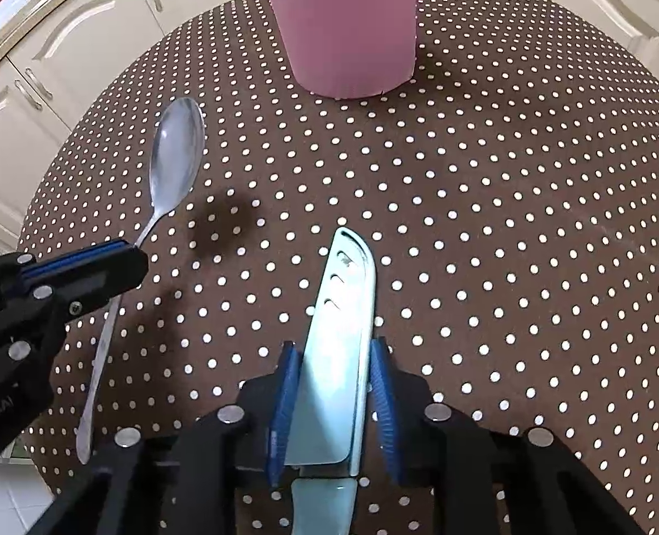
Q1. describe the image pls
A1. Black gripper jaws with blue pads are on either side of a light blue knife-shaped object on a round table with a polka-dot cover, with a metal spoon to the left and part of a container at the top.

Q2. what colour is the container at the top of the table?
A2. Pink

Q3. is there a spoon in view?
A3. Yes, on the left

Q4. Work out how far the pale blue sheathed knife @ (337, 331) is from the camera's viewpoint.
A4. about 13.4 cm

